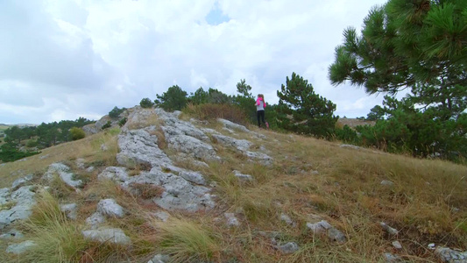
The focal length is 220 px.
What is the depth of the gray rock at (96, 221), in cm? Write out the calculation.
Edge pixels: (86, 226), (102, 214)
Physical span ≈ 22.0 cm
Span in the image = sqrt((102 - 86)^2 + (226 - 214)^2) = 20 px
Depth = focal length * physical span / span in the image = 220 * 22.0 / 20 = 242.0 cm
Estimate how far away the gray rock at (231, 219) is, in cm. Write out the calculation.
Edge pixels: (227, 212), (235, 226)
Physical span ≈ 18.4 cm
Span in the image = sqrt((235 - 227)^2 + (226 - 212)^2) = 16 px
Depth = focal length * physical span / span in the image = 220 * 18.4 / 16 = 253.0 cm
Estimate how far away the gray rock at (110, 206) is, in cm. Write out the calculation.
Edge pixels: (96, 207), (124, 211)
Physical span ≈ 33.7 cm
Span in the image = sqrt((124 - 96)^2 + (211 - 207)^2) = 28 px
Depth = focal length * physical span / span in the image = 220 * 33.7 / 28 = 264.8 cm
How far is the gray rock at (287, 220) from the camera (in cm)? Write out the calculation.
Edge pixels: (280, 214), (295, 225)
Physical span ≈ 21.8 cm
Span in the image = sqrt((295 - 280)^2 + (225 - 214)^2) = 19 px
Depth = focal length * physical span / span in the image = 220 * 21.8 / 19 = 252.4 cm
